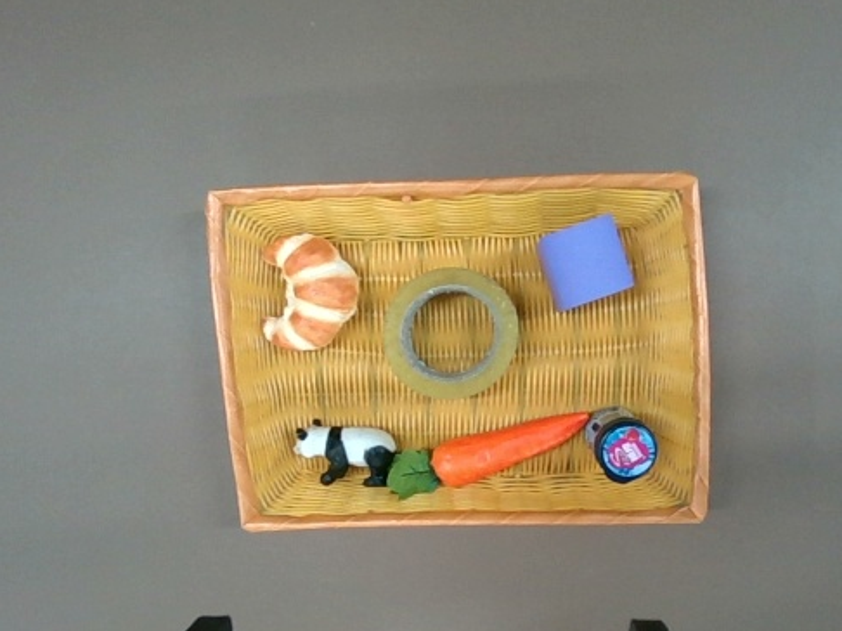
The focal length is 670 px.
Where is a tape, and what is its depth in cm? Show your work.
Position in the image: (397, 333)
Opposite edges: (385, 337), (518, 329)
Size in the image = sqrt((518 - 385)^2 + (337 - 329)^2) = 133 px
Real size ≈ 11.1 cm
Distance = focal length * real size / size in the image = 670 * 11.1 / 133 = 55.9 cm
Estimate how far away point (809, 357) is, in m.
0.603
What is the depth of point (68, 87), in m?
0.593
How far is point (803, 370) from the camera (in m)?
0.605
